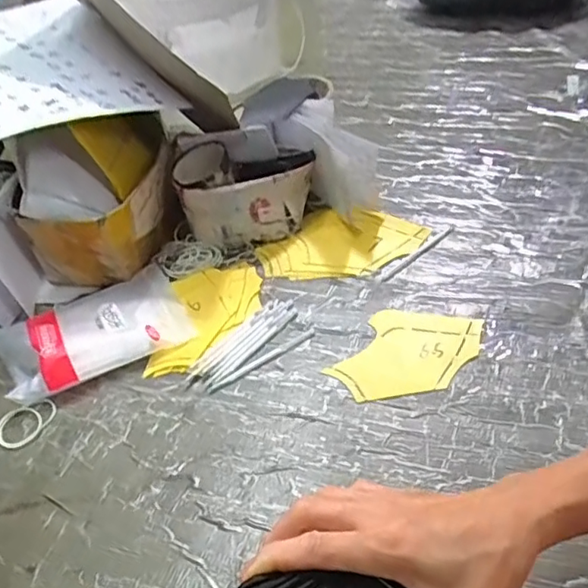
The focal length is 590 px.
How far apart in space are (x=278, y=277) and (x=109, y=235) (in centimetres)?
16.9

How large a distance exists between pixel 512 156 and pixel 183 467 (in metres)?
0.519

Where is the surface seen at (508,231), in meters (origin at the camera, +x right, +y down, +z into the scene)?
(0.226, -0.065, 0.621)

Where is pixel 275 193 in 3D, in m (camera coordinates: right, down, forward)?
(-0.018, -0.104, 0.645)

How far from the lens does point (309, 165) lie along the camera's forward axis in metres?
0.659

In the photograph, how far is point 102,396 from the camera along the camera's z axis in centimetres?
54.6

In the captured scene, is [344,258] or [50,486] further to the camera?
[344,258]

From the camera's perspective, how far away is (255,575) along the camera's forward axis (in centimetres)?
29.7

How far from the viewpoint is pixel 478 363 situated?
503 mm

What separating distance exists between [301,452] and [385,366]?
11.0 cm

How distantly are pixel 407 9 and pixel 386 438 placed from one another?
850mm

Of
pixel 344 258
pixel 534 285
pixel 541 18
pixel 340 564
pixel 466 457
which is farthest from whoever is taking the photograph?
pixel 541 18

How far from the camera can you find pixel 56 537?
447 mm

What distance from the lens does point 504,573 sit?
0.897 ft

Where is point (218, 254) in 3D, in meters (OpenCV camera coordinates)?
(-0.080, -0.040, 0.658)

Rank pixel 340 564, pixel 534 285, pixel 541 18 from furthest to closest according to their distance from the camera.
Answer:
pixel 541 18 → pixel 534 285 → pixel 340 564

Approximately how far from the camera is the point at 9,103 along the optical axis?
1.960 ft

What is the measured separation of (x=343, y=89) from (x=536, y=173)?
0.319 metres

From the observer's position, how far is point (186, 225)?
68.3 centimetres

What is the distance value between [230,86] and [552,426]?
1.859ft

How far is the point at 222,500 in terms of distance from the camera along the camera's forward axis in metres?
0.449

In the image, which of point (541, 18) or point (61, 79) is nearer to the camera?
point (61, 79)

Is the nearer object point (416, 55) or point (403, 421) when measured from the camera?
point (403, 421)
